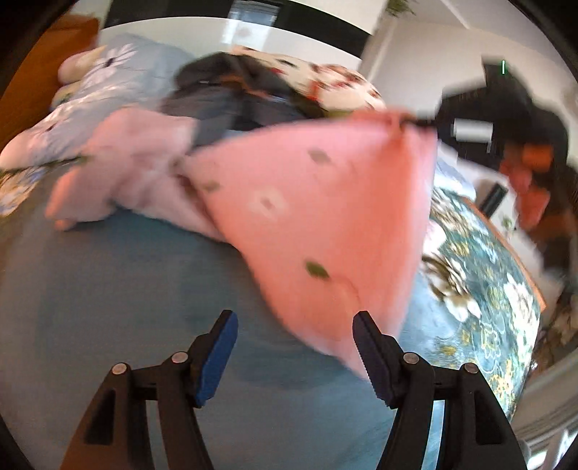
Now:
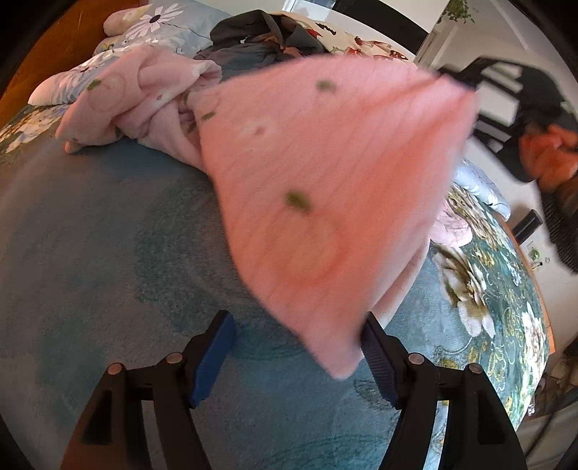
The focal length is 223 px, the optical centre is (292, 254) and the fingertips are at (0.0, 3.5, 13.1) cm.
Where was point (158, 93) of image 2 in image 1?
[150, 163]
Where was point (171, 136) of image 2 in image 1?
[174, 206]
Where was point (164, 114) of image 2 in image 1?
[160, 183]
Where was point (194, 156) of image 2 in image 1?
[202, 224]
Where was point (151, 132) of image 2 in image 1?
[149, 203]
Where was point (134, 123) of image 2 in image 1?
[129, 195]
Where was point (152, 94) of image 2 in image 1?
[143, 164]
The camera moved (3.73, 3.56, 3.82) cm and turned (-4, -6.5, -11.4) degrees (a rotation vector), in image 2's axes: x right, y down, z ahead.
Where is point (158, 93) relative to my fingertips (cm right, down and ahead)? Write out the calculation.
Match in image 1: (150, 163)
Lens distortion: too large to triangulate
Estimated depth ≈ 15.9 cm
Right of the camera ≈ -14.4 cm
Down from the camera ≈ -17.3 cm
Offset = (right, down, depth) − fingertips = (-14.4, -17.3, 15.9) − (0.0, 3.5, 13.1) = (-14.4, -20.8, 2.8) cm
Would the fingertips close on that exact spot? no
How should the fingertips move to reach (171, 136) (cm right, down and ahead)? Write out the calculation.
Match in image 1: (174, 206)
Lens distortion: too large to triangulate
Estimated depth ≈ 18.9 cm
Right of the camera ≈ -13.0 cm
Down from the camera ≈ -12.7 cm
Offset = (right, down, depth) − fingertips = (-13.0, -12.7, 18.9) − (0.0, 3.5, 13.1) = (-13.0, -16.2, 5.8) cm
Would the fingertips close on that exact spot? no
